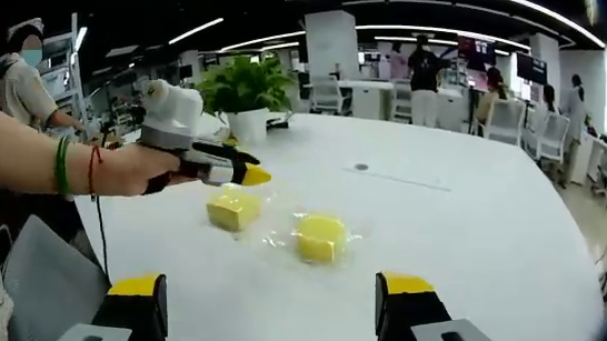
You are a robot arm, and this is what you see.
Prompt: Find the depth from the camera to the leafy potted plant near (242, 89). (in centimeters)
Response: The leafy potted plant near (242, 89) sits about 74.3 cm away.

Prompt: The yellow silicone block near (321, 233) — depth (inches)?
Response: The camera is 13.1 in from the yellow silicone block near (321, 233).

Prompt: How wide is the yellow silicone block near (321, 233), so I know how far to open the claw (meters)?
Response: Around 0.071 m across.

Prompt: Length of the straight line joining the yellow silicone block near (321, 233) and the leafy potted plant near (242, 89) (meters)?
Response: Best guess: 0.577 m.

